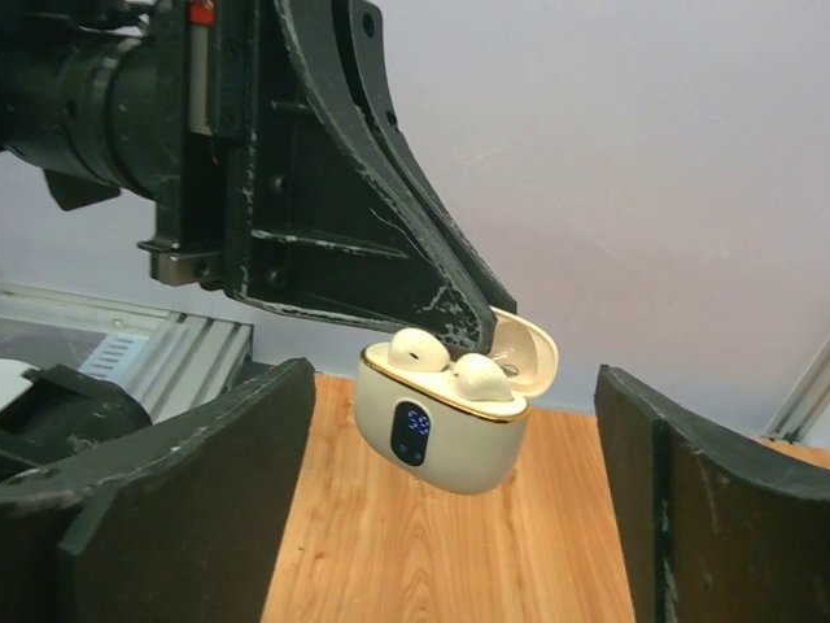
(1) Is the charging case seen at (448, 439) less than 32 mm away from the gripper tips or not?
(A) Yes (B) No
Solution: (A) Yes
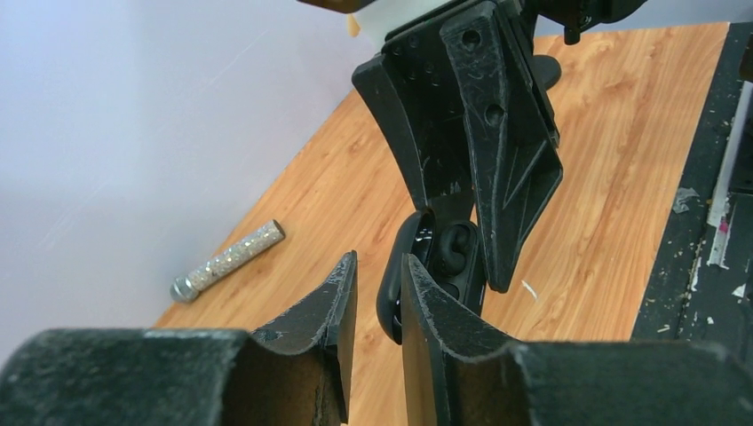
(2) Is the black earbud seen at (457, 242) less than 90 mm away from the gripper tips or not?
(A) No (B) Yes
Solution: (B) Yes
